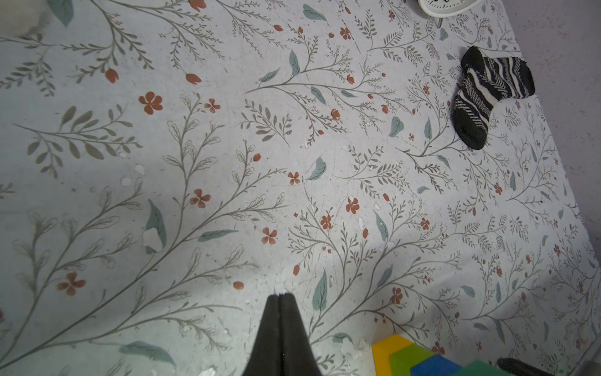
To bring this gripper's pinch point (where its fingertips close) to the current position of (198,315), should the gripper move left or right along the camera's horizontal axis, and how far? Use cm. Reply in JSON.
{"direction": "left", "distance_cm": 6.2}

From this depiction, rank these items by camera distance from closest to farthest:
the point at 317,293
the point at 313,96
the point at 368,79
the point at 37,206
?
the point at 37,206, the point at 317,293, the point at 313,96, the point at 368,79

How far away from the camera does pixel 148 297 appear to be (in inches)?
5.52

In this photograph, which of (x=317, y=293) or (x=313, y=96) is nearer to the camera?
(x=317, y=293)

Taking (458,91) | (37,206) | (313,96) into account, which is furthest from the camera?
(458,91)

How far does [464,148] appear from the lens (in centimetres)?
29.9

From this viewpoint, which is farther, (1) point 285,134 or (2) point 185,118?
(1) point 285,134

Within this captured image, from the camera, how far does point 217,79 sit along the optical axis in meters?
0.186

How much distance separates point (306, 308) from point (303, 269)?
29 millimetres

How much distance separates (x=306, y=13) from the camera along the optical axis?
23.9 cm

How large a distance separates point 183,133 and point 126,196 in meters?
0.059

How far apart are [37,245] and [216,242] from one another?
4.06 inches

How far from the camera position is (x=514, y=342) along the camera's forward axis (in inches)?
10.28

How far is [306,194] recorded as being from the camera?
196mm

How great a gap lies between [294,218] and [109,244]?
0.436ft

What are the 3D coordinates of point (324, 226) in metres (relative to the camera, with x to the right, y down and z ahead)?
(0.035, 0.035, 0.196)

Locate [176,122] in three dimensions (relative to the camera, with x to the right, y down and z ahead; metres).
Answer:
(-0.087, -0.048, 0.167)

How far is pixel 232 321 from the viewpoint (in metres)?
0.154

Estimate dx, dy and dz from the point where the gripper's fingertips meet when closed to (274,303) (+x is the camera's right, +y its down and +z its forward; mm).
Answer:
(-5, -5, -7)

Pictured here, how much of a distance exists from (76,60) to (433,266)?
14.52 inches

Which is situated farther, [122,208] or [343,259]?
[343,259]

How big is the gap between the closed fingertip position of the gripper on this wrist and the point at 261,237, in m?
0.082

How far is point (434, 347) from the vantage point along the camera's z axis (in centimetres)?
21.6

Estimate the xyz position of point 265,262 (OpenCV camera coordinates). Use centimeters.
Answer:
(-1.7, 5.8, 17.1)

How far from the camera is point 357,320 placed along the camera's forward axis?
0.626ft

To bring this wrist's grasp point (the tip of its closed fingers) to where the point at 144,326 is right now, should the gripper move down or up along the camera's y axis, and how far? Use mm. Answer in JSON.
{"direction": "down", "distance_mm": 35}

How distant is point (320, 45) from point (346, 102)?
0.222ft
